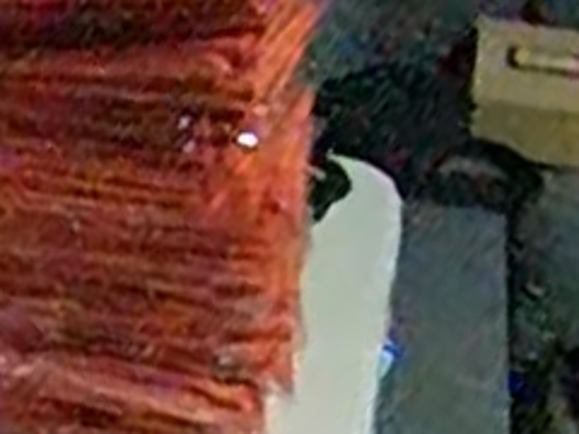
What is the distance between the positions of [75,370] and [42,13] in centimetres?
14.8

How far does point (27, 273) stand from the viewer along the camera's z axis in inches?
25.16

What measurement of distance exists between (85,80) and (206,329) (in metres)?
0.11

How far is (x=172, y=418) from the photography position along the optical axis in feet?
2.19

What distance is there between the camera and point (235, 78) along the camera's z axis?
608mm

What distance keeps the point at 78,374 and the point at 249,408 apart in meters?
0.07

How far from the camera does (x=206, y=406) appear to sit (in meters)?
0.67

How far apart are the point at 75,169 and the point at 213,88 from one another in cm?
6.4

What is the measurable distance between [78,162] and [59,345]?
0.08 m

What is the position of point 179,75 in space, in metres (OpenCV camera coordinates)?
(-0.041, -0.053, 0.610)

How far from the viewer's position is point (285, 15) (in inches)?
24.48

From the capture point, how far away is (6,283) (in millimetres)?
642

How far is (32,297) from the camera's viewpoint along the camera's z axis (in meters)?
0.64

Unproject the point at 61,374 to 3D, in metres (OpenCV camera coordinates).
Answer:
(-0.092, 0.064, 0.656)

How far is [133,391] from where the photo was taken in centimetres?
66.2

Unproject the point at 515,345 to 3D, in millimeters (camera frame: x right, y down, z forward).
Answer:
(206, 118, 1529)

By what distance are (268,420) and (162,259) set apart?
3.49 inches

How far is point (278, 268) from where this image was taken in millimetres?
647
